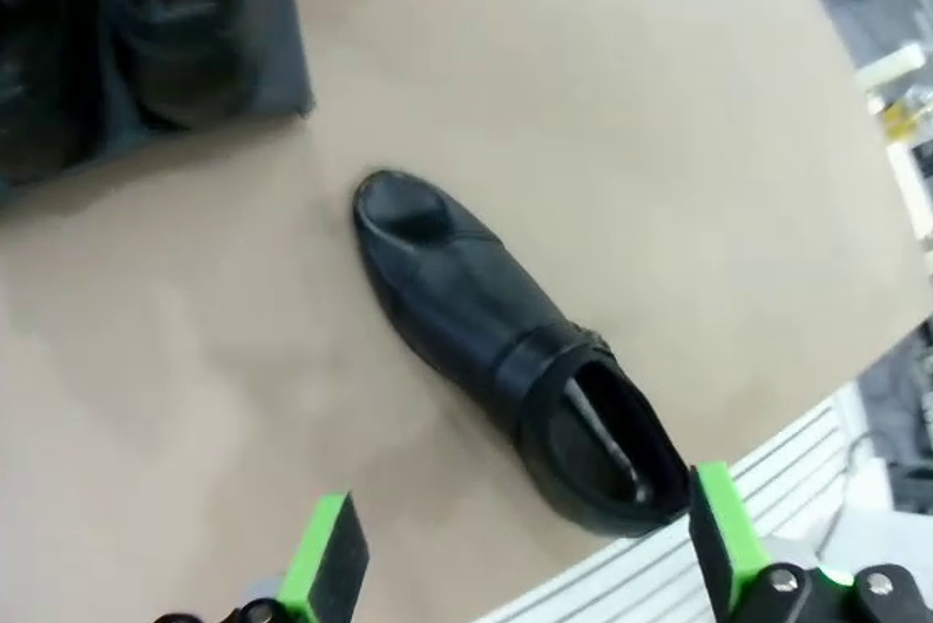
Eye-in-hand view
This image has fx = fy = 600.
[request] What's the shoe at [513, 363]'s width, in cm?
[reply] Roughly 7.0 centimetres.
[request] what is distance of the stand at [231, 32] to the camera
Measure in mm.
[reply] Roughly 209 millimetres.
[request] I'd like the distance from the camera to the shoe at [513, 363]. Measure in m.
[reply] Roughly 0.313 metres.
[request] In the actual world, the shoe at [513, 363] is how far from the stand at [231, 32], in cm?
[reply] Roughly 20.9 centimetres.
